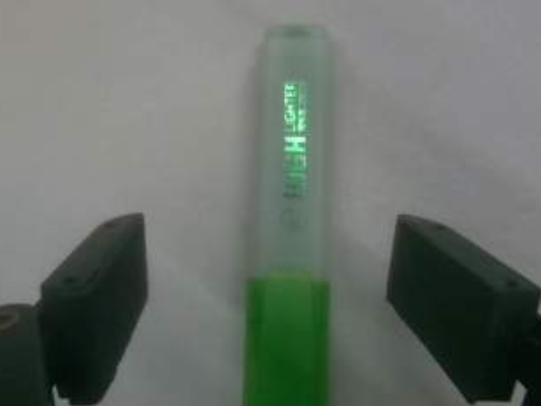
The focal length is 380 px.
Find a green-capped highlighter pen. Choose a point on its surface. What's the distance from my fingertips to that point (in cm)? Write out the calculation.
Where the fingertips would meet: at (263, 233), depth ≈ 11.2 cm
Green-capped highlighter pen: at (287, 364), depth ≈ 10.4 cm
Ahead = object depth − fingertip depth = 10.4 − 11.2 = -0.8 cm
Right of the fingertips ≈ 0.6 cm
Down from the fingertips ≈ 3.5 cm
Distance = √(ahead² + right² + down²) = √((-0.8)² + 0.6² + 3.5²) = 3.6 cm
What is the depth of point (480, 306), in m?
0.066
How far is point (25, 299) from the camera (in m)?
0.132
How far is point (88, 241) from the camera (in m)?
0.081
